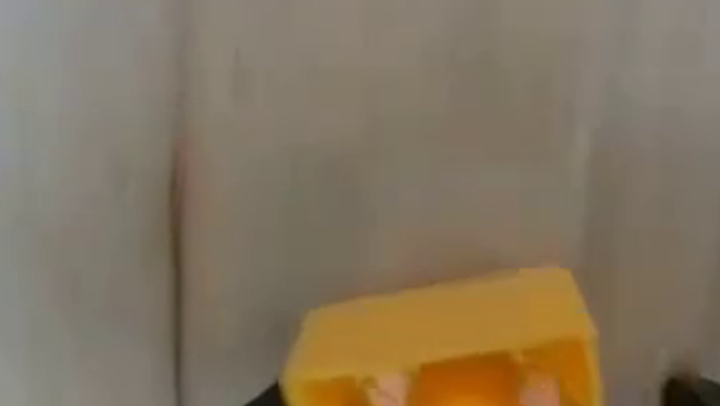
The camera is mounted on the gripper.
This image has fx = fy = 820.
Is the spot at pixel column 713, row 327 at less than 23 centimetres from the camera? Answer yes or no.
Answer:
yes
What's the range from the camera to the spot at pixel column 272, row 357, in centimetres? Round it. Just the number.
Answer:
10
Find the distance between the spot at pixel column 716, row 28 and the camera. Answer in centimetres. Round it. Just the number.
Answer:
9
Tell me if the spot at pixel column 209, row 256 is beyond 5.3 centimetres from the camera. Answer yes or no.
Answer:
yes
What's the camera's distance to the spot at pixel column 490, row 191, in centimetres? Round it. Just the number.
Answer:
9
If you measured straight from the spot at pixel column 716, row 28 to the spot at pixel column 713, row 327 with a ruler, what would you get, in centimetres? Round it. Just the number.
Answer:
4
